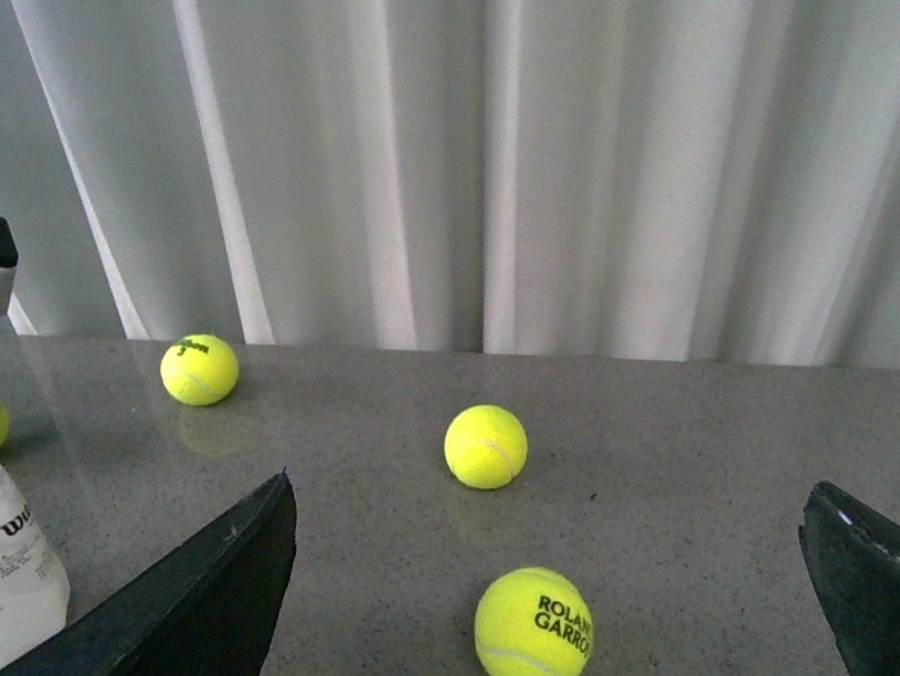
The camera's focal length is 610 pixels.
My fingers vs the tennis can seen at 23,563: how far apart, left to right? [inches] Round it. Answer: Approximately 10 inches to the left.
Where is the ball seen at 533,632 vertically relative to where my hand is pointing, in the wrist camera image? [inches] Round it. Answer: 8 inches down.
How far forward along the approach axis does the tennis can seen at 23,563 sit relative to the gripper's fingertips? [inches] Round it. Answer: The tennis can seen at 23,563: 6 inches.
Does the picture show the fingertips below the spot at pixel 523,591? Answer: No.
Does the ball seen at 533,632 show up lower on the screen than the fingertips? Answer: Yes.
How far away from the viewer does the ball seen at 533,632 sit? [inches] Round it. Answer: Estimated at 13 inches.
